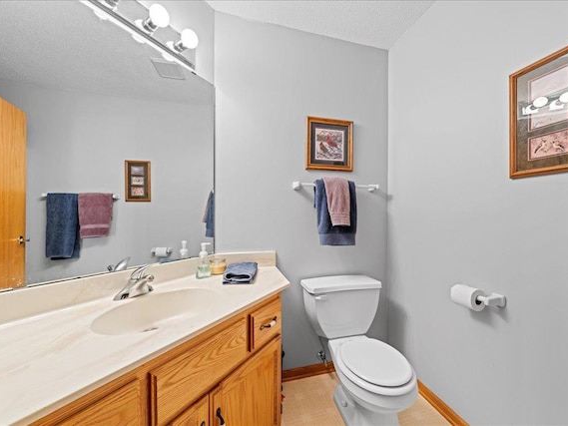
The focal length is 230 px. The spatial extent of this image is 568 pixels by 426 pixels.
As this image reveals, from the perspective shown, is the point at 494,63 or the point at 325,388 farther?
the point at 325,388

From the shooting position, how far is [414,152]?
148 centimetres

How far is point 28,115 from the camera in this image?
2.88 ft

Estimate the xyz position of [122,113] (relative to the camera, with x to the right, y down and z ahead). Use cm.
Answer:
(-74, -46, 110)

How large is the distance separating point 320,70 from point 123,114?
125cm

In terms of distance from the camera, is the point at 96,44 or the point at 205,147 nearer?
the point at 96,44

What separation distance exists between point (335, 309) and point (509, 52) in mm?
1534

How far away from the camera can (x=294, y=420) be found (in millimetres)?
1282

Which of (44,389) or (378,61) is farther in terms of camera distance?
(378,61)

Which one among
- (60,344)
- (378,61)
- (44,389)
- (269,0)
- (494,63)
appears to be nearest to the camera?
(44,389)

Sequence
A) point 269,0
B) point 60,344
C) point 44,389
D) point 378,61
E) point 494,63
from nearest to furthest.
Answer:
point 44,389, point 60,344, point 494,63, point 269,0, point 378,61

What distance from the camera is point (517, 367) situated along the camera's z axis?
3.04 ft

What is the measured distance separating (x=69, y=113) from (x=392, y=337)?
7.45ft

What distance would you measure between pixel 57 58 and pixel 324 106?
4.50ft

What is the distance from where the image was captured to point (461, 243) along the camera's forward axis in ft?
3.84

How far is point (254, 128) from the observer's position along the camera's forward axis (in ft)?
4.98

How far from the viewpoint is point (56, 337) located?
2.27ft

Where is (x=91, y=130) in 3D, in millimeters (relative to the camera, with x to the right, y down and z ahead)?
(-807, -351, 1009)

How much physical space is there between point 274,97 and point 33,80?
1.12 m

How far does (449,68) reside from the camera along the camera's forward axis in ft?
4.06

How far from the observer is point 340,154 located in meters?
1.64

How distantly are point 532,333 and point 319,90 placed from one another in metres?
1.71

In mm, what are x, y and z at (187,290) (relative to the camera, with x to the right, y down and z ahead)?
(-447, 363, 1096)
